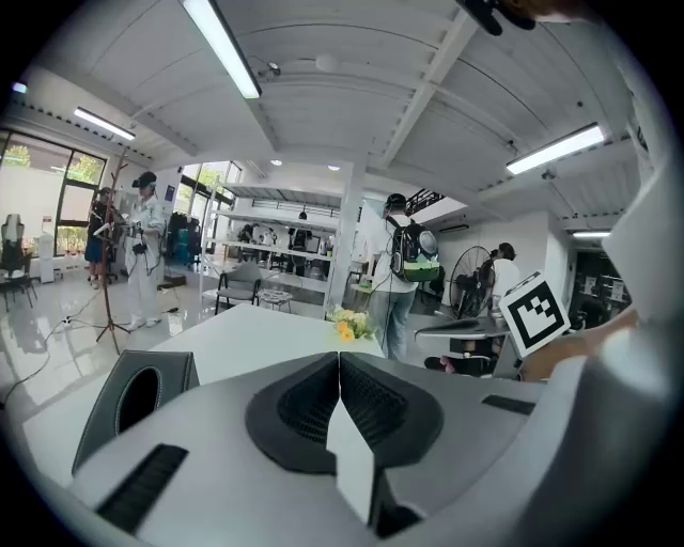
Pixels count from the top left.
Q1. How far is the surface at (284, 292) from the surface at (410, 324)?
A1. 2.39 m.

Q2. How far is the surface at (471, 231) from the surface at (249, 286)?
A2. 5.42 m.

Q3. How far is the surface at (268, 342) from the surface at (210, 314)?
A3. 2.20 m.

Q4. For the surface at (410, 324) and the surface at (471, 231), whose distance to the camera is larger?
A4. The surface at (471, 231).

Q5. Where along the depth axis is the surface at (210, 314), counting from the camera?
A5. 1.88 m.

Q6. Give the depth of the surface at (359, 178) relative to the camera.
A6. 2.34 m.

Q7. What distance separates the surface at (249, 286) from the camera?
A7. 1.95 m.

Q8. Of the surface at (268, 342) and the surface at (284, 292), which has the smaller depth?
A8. The surface at (268, 342).

